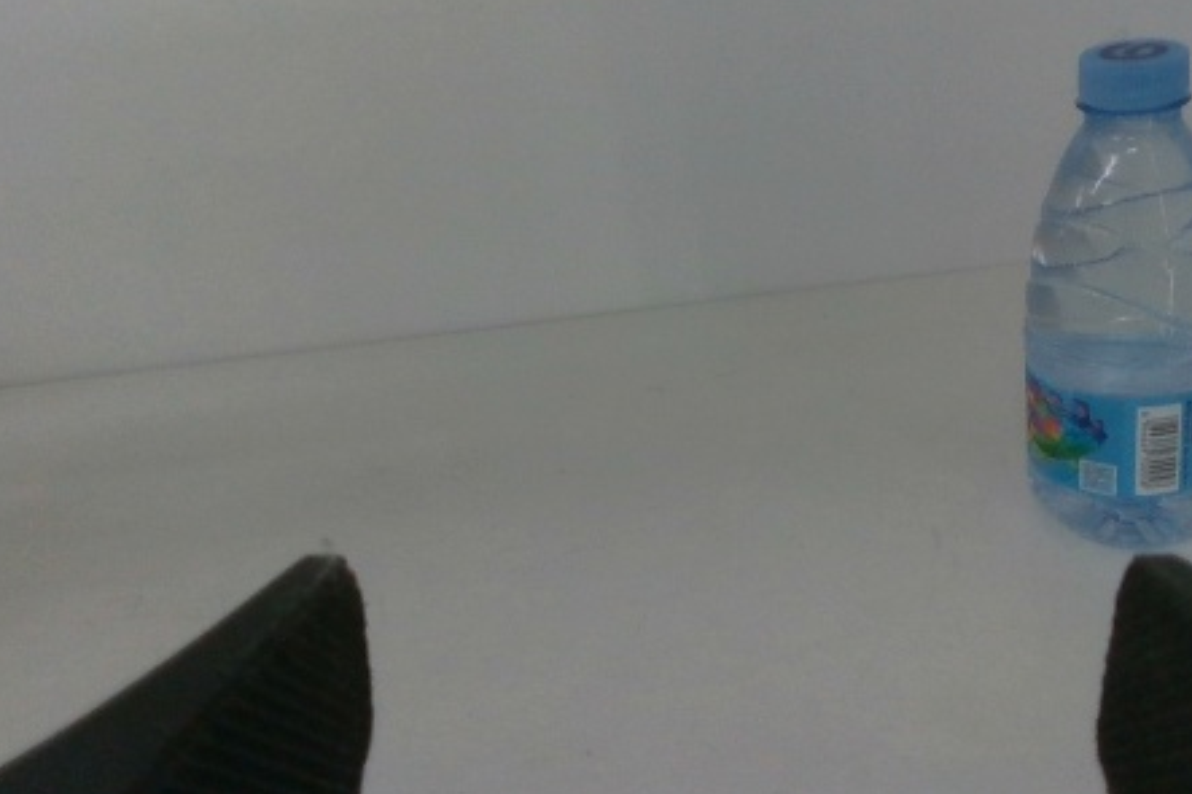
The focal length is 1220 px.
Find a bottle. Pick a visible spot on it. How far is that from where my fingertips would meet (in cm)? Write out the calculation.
Where the fingertips would meet: pixel (740, 645), depth ≈ 11.9 cm
Bottle: pixel (1131, 286), depth ≈ 37.6 cm
Ahead = object depth - fingertip depth = 37.6 - 11.9 = 25.7 cm
Right of the fingertips ≈ 13.5 cm
Down from the fingertips ≈ -4.2 cm
Straight-line distance = √(ahead² + right² + down²) = √(25.7² + 13.5² + (-4.2)²) = 29.3 cm
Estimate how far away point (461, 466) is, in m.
0.526
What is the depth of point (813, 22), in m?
0.593
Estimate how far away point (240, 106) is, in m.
0.622
